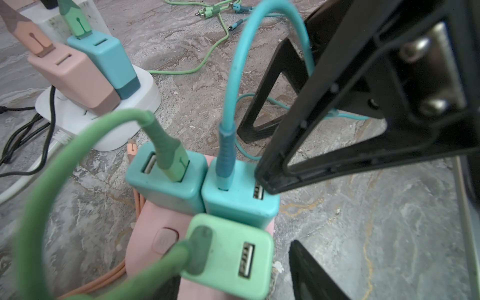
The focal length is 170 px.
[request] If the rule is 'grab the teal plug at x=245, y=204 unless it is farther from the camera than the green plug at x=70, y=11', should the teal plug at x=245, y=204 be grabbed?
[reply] yes
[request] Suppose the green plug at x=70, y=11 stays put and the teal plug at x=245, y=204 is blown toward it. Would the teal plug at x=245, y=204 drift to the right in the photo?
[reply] no
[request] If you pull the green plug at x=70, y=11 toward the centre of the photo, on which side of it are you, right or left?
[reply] right
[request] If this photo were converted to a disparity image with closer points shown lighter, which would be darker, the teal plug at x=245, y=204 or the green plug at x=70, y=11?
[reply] the green plug
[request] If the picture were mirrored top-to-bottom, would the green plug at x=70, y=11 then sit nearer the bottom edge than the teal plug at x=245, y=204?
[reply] yes
